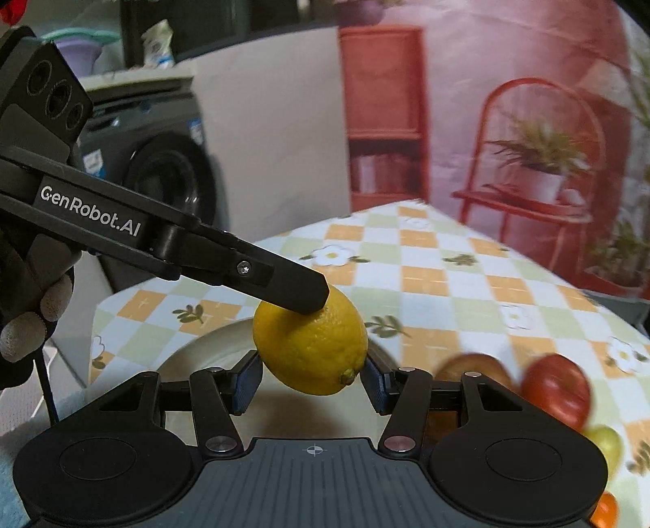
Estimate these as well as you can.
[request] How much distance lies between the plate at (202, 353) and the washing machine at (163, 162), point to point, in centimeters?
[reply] 103.5cm.
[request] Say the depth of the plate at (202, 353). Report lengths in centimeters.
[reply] 25.7cm.
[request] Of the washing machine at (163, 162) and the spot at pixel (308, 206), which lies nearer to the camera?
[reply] The washing machine at (163, 162).
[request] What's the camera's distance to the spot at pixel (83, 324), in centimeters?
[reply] 76.6cm.
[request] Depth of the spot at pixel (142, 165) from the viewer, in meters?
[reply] 0.839m.
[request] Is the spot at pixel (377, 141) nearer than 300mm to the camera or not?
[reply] No.
